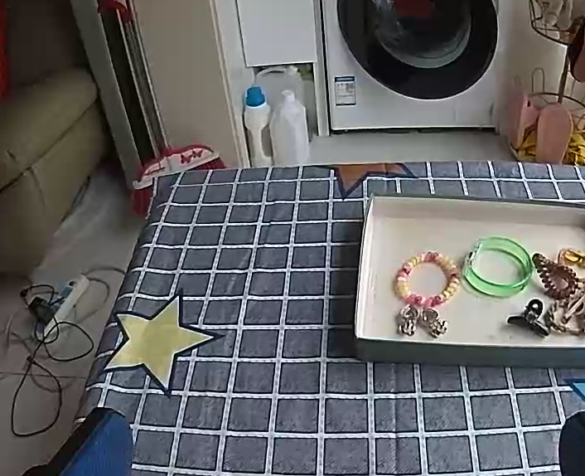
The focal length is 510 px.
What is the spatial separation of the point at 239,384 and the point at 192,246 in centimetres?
20.6

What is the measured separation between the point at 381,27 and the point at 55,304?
1216 mm

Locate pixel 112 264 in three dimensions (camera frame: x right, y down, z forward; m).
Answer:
(-0.532, 0.074, 1.440)

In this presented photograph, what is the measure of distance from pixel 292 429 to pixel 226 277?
20.3 centimetres

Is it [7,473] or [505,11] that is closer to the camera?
[7,473]

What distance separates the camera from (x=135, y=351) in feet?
1.65

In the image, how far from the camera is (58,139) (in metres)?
1.24

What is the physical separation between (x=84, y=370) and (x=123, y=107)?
73.7 centimetres

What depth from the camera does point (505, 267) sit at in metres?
0.52

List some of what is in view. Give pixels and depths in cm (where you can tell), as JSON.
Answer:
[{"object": "gold clip", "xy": [579, 263], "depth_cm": 50.7}, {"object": "green bangle", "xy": [498, 265]}, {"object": "shallow white tray", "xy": [488, 217], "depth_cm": 57.6}, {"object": "shoe rack", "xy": [567, 89]}, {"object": "black clip", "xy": [529, 318], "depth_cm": 45.2}]

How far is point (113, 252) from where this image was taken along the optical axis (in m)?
1.48

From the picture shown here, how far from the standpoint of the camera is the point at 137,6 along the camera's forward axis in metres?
1.17

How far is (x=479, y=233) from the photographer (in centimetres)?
56.5

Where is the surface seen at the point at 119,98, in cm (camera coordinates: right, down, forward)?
(-50.3, -40.4, 138.4)

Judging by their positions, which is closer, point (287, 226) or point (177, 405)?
point (177, 405)

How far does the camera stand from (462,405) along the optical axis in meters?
0.41

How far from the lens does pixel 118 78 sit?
4.408ft

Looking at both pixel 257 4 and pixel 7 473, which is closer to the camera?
pixel 7 473
